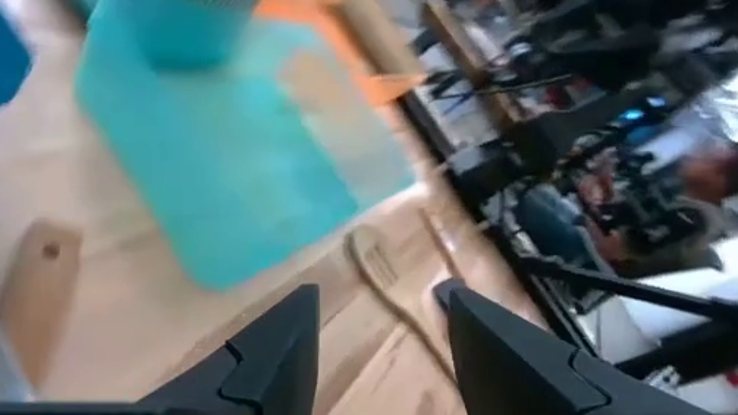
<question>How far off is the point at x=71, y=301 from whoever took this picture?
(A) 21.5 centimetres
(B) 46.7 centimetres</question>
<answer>(A)</answer>
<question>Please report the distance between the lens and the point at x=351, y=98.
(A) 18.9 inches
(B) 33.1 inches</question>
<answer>(A)</answer>
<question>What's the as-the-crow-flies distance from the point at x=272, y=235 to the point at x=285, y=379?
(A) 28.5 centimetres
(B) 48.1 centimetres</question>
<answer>(A)</answer>
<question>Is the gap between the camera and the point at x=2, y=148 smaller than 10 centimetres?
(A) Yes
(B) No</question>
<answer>(B)</answer>
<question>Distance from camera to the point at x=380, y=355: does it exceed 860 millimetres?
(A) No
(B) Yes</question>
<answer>(A)</answer>
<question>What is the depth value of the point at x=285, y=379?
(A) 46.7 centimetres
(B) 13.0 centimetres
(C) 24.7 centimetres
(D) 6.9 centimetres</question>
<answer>(D)</answer>
